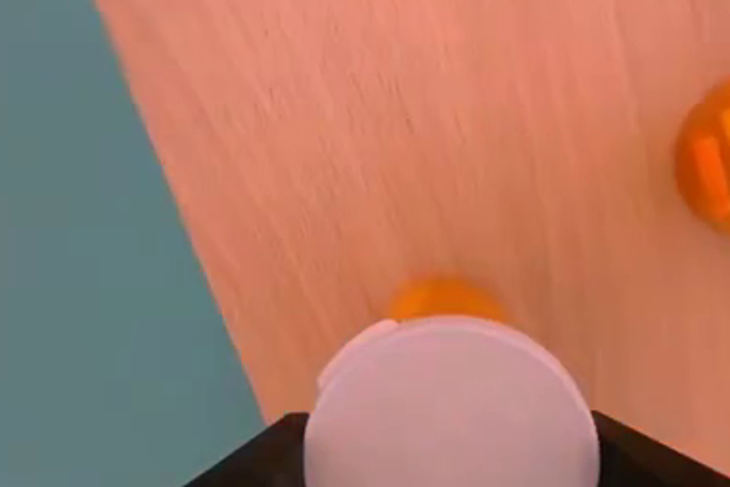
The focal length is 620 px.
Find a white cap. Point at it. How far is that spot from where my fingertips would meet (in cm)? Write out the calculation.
Where the fingertips would meet: at (438, 434), depth: about 10.9 cm
White cap: at (449, 424), depth: about 9.0 cm
Forward = object depth - fingertip depth = 9.0 - 10.9 = -1.9 cm
Right of the fingertips: about 0.0 cm
Down from the fingertips: about -0.5 cm
Total distance = sqrt(forward^2 + right^2 + down^2) = sqrt((-1.9)^2 + 0.0^2 + (-0.5)^2) = 2.0 cm
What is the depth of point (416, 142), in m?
0.149
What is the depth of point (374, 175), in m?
0.152
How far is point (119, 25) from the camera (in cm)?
14.4
